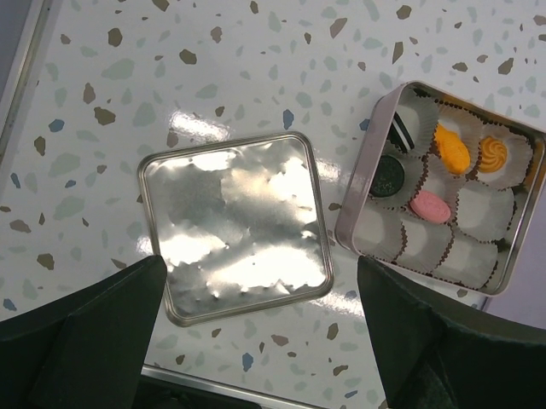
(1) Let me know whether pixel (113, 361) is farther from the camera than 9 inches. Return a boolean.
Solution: False
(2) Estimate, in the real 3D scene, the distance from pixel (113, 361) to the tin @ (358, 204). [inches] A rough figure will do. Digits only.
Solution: 11
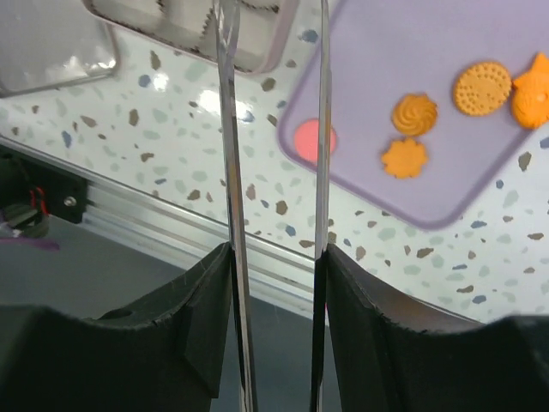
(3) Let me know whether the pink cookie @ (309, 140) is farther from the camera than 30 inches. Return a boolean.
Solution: False
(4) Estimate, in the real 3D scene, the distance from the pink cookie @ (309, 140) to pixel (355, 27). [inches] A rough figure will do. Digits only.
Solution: 5
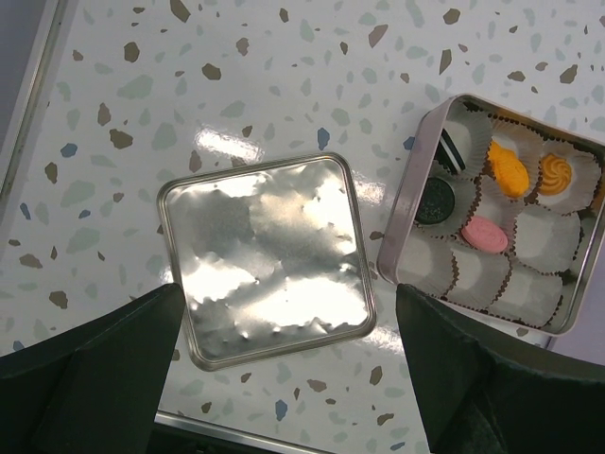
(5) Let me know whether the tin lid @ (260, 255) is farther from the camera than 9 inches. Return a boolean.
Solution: True
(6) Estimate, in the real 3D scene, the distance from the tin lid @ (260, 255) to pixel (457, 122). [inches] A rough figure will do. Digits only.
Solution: 9
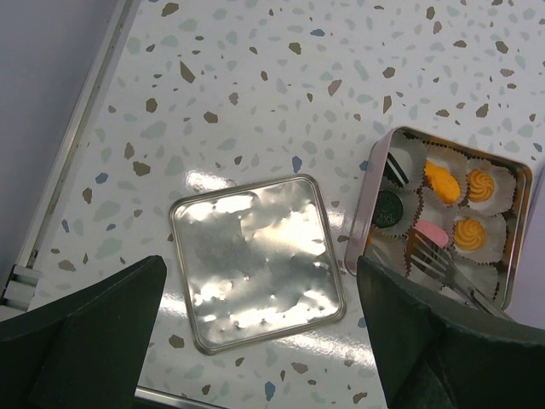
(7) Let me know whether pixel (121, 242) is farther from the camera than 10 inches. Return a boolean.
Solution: True
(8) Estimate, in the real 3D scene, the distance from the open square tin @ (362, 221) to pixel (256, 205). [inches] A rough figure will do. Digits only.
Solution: 5
